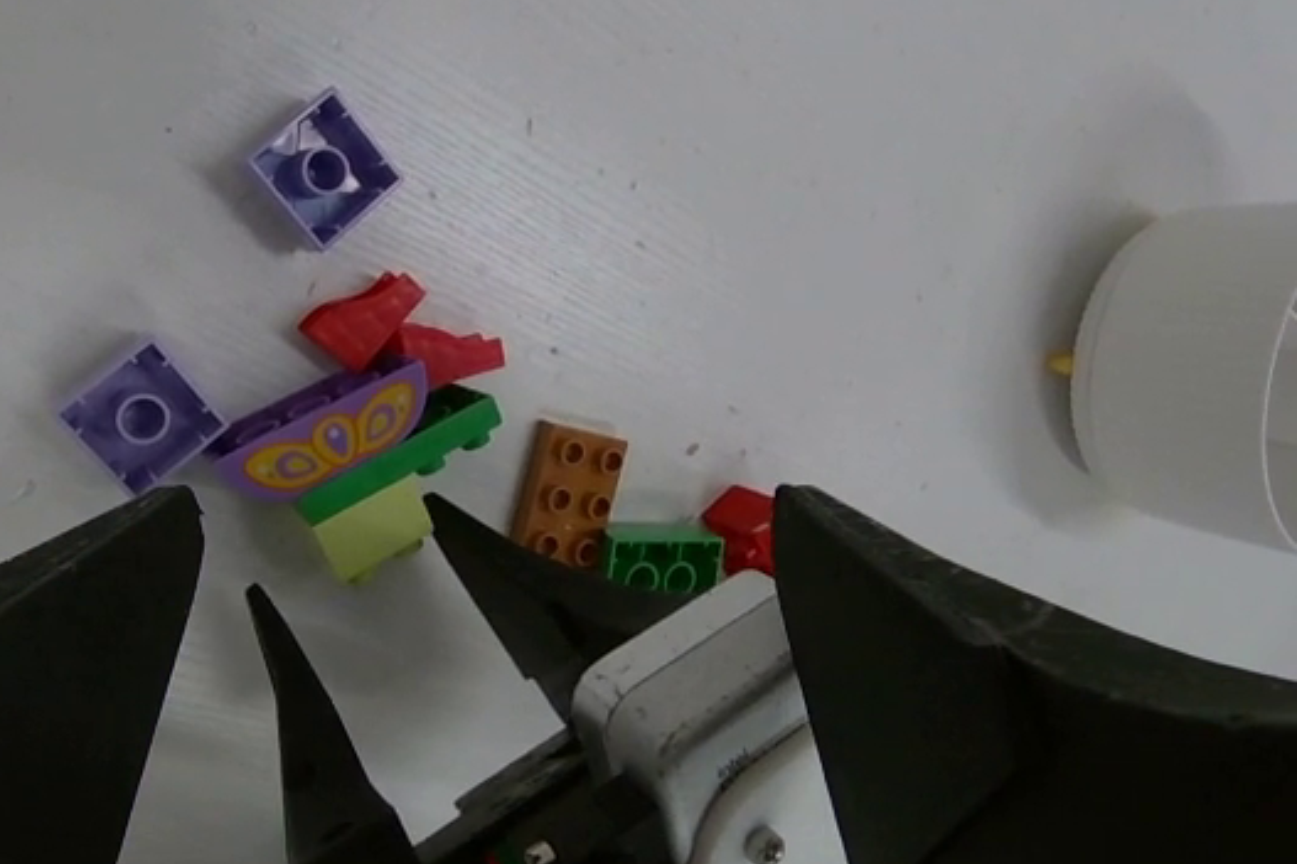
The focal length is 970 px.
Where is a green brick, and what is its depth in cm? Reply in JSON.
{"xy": [463, 414], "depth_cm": 28.0}
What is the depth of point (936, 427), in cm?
41.8
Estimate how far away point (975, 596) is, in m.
0.095
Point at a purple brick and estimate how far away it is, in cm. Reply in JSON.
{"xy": [141, 414], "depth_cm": 24.9}
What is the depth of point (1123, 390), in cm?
40.5
